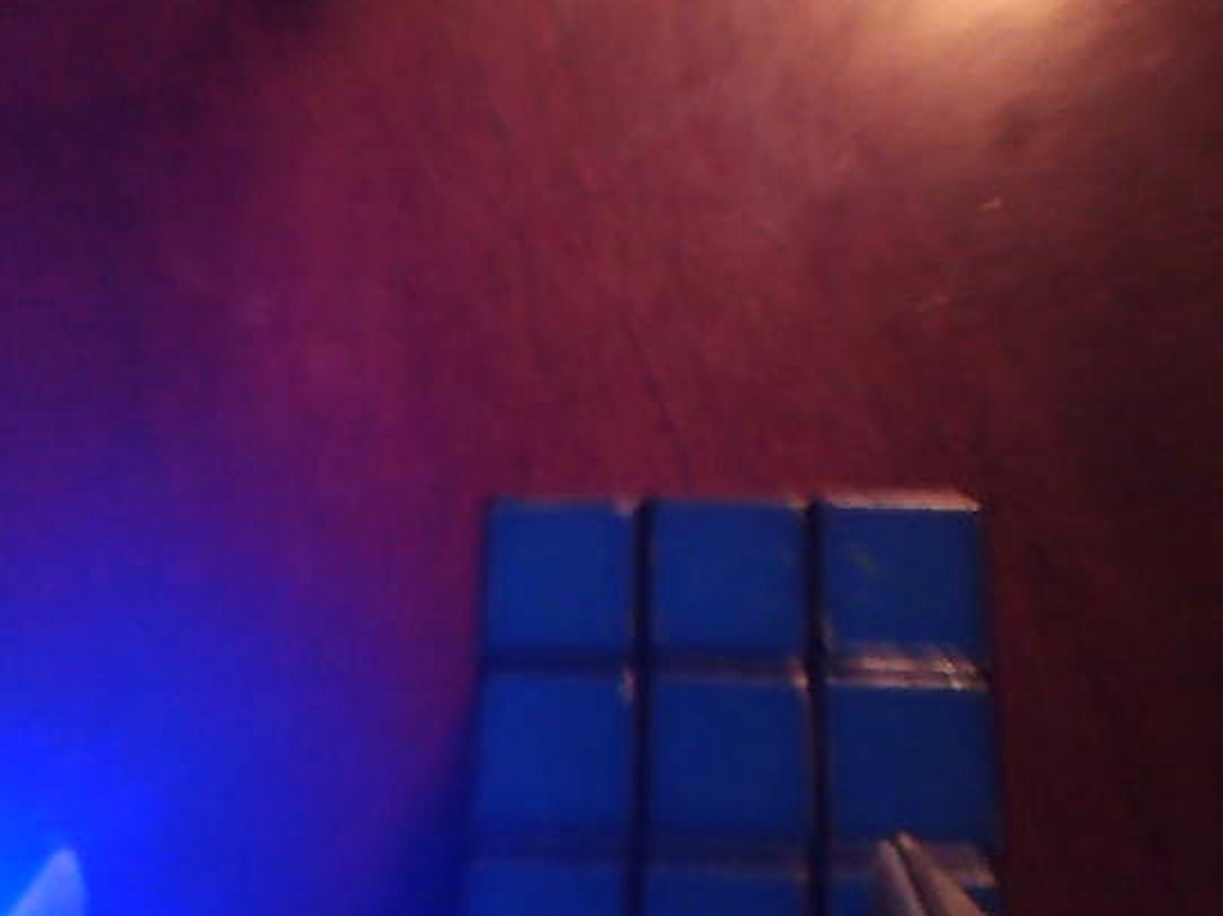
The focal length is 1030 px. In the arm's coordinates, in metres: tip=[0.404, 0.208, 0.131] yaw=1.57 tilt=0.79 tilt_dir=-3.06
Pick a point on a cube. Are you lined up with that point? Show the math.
Cube: at (731, 731)
Spot straight below the gripper: (505, 832)
Gap right in the picture: about 0.025 m
Gap up in the picture: about 0.011 m
Picture right, in the arm's axes = (cos(yaw), sin(yaw)) = (cos(1.57), sin(1.57)) = (0.001, 1.000)
Picture up, in the arm's axes = (-sin(yaw), cos(yaw)) = (-1.000, 0.001)
Move = gap right * picture right + gap up * picture up = 0.025 * (0.001, 1.000) + 0.011 * (-1.000, 0.001) = (-0.011, 0.025) m
New position = tip + move = (0.404, 0.208) + (-0.011, 0.025) = (0.393, 0.233) m
Length of the move = sqrt((-0.011)^2 + 0.025^2) = 0.027 m
Lined up (within 0.02 m)? 0.027 >= 0.02, so no
